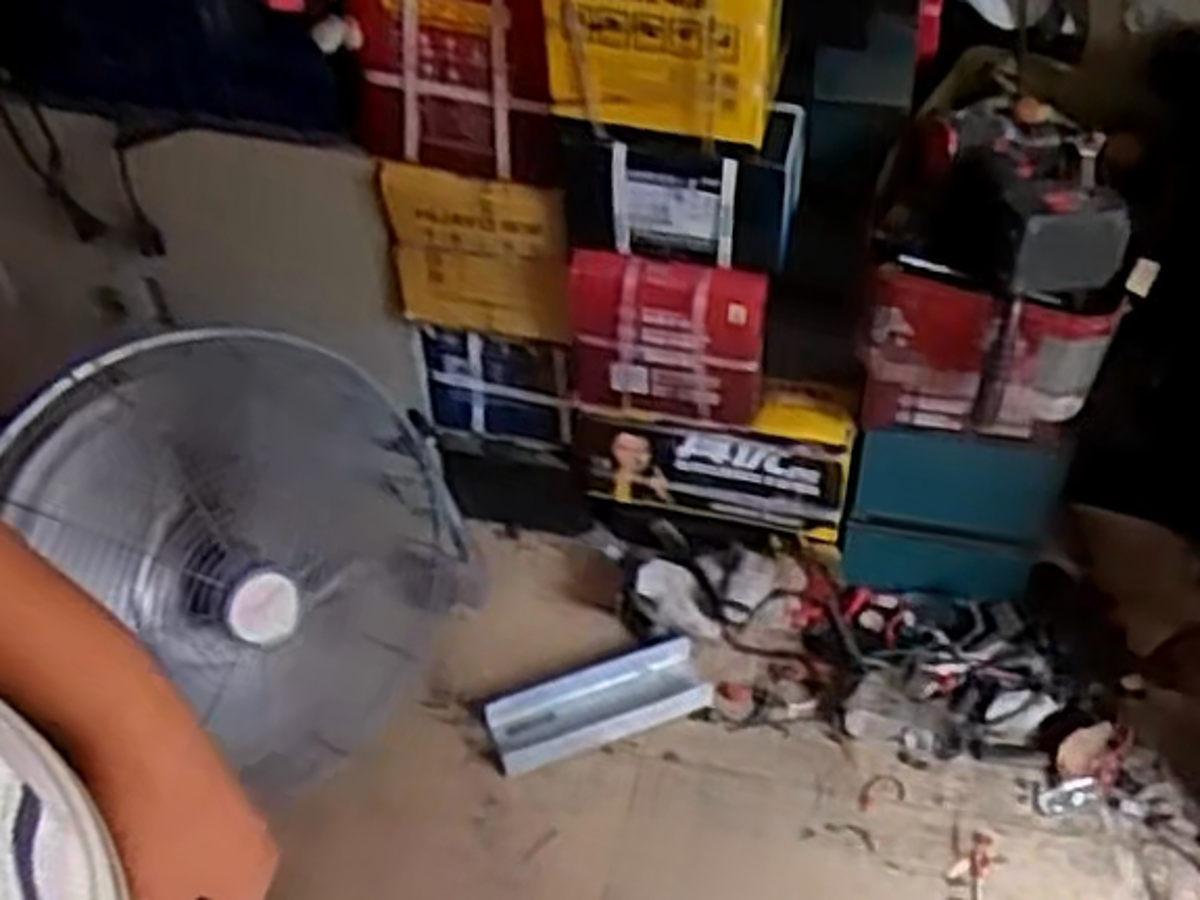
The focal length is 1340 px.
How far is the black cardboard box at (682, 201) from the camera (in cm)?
125.8
